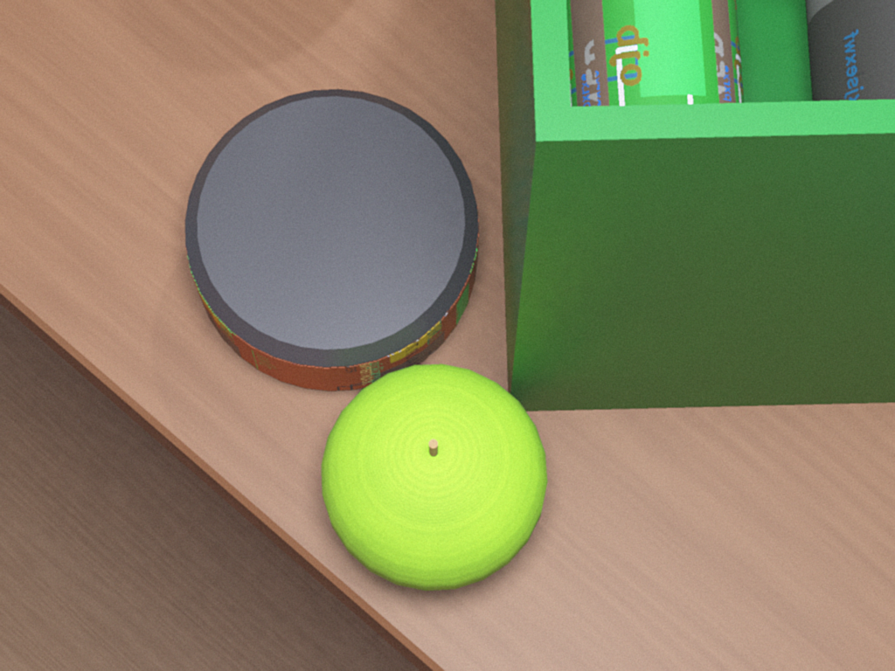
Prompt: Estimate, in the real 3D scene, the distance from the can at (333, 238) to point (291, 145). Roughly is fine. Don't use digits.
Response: Thirty-one millimetres

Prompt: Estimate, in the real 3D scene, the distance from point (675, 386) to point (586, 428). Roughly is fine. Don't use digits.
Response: Thirty-five millimetres

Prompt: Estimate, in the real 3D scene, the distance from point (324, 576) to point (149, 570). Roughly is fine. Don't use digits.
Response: Six hundred twenty-four millimetres

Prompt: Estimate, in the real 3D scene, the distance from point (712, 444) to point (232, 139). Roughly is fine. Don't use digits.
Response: One hundred sixty-seven millimetres

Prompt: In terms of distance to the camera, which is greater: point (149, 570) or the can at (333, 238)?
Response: Point (149, 570)

